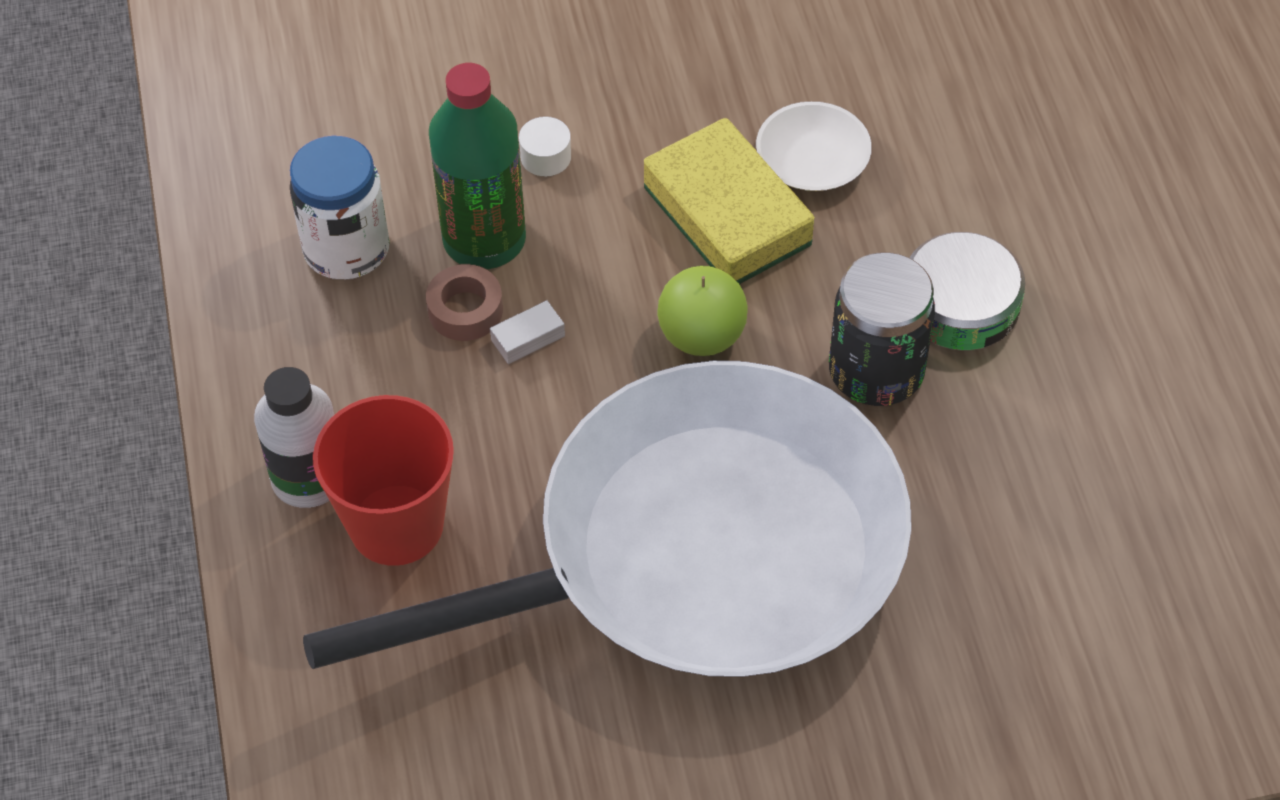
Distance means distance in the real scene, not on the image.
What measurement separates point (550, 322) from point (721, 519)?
195 millimetres

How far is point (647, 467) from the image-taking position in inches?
62.50

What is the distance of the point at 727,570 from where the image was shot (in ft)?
5.059

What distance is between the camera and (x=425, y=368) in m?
1.640

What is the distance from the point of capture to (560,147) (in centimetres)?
172.1

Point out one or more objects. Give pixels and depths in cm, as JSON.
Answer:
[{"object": "block", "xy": [527, 332], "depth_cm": 163.7}, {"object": "cup", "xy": [387, 474], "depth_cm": 157.1}]

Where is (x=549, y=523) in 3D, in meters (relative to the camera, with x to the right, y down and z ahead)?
(-0.059, 0.081, 1.517)

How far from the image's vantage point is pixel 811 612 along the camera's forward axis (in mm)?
1524

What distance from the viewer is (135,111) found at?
115.05 inches

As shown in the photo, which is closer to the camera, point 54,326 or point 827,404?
point 827,404

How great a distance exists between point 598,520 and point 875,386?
21.1 centimetres

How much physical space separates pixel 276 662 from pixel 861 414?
420 mm

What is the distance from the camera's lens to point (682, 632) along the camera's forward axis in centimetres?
151.6

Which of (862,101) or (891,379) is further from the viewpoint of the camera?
(862,101)

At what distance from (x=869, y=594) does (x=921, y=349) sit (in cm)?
17.8

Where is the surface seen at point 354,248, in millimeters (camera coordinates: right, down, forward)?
(-202, -107, 1650)

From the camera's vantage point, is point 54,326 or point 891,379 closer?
point 891,379

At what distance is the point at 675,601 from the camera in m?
1.529
